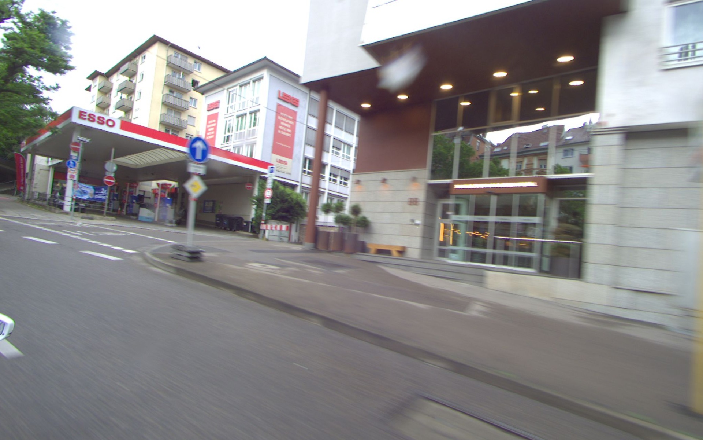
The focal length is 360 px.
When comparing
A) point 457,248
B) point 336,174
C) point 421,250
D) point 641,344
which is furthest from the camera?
point 336,174

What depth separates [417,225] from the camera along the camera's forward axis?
14.9m

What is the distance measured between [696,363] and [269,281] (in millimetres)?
7082

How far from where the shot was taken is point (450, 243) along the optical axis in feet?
45.0

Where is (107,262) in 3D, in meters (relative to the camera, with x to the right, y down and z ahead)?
(-5.71, 0.73, 8.39)

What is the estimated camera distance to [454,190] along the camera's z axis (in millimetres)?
13607

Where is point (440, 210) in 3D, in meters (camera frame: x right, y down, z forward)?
(3.79, -0.80, 15.65)

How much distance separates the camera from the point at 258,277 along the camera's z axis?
773cm

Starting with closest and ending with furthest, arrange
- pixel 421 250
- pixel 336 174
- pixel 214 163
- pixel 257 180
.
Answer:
pixel 421 250
pixel 214 163
pixel 257 180
pixel 336 174

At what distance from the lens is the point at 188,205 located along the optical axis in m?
43.7

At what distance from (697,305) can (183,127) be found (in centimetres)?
5950

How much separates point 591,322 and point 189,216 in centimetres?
4370

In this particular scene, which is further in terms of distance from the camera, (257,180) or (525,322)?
(257,180)

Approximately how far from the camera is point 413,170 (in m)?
15.3

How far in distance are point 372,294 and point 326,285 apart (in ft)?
3.28

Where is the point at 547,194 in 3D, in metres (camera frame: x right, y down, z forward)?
(6.49, -1.14, 12.07)

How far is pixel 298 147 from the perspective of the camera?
38963 millimetres

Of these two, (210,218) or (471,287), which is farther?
(210,218)

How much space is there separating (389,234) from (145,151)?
23800 mm

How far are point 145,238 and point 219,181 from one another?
87.4 feet

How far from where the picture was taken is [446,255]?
16492mm

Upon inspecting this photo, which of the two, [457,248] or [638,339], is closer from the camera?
[638,339]

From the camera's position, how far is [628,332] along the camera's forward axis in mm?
6678
